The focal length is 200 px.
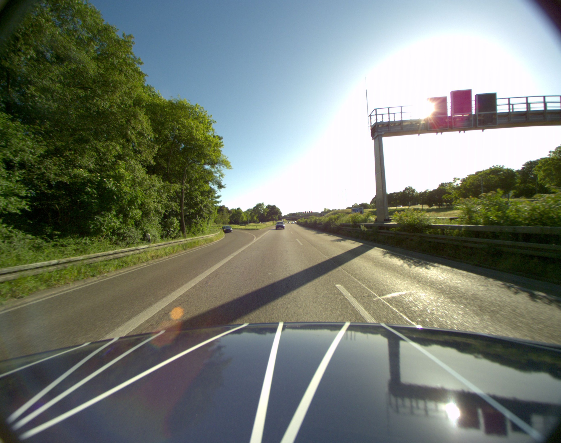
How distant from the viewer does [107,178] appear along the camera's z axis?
1005 centimetres

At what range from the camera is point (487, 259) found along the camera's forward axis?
5904 mm

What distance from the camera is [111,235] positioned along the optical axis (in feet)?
37.7

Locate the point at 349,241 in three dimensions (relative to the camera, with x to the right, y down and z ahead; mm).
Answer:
(5032, 1294, 14526)

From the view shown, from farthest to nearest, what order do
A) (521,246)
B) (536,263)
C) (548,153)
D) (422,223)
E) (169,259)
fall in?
(548,153) > (169,259) > (422,223) > (521,246) > (536,263)

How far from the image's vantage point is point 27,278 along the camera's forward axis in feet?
16.0

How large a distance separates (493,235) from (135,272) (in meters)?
12.3

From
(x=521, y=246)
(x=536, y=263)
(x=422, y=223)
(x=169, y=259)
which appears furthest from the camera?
(x=169, y=259)

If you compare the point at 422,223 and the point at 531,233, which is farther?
the point at 422,223

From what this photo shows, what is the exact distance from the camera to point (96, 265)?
6676mm

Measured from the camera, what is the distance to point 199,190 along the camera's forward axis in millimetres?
21463

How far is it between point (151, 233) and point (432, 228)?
1667cm

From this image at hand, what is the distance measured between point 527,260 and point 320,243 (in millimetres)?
9412

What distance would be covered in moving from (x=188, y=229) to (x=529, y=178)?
12316cm

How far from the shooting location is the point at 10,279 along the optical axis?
461 cm

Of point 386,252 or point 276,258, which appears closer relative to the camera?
point 276,258

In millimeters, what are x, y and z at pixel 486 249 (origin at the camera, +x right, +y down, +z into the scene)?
(6358, 793, 6129)

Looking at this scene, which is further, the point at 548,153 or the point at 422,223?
the point at 548,153

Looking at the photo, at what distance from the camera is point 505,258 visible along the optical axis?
5.69 metres

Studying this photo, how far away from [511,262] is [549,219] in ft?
4.88

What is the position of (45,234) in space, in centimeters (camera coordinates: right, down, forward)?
(-966, 43, 808)

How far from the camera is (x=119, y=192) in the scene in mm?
10129

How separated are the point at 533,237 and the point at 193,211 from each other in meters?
22.3
